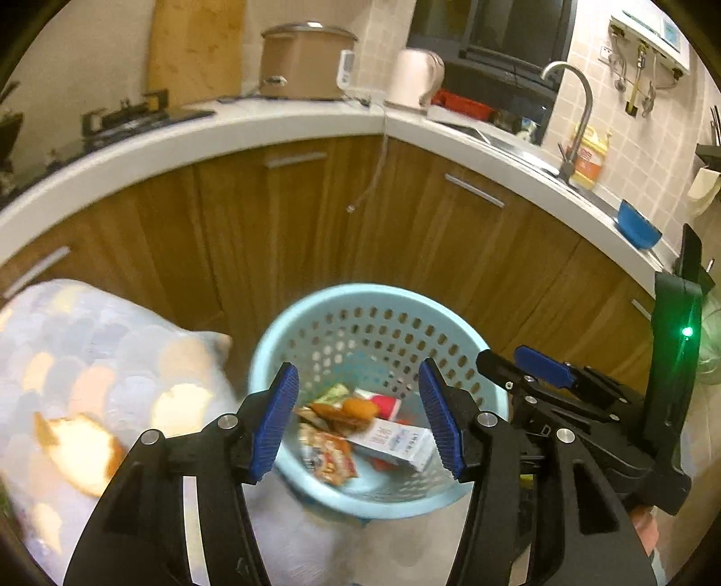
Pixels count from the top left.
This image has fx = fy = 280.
Locate a light blue perforated basket and estimate the distance from the camera (cm).
(x=316, y=325), 34.1 cm

Where in the image can you see a kettle?
(x=417, y=77)

Tell me the distance from the viewpoint to the spot at (x=552, y=160). (in cm) Leave out the unit.
75.1

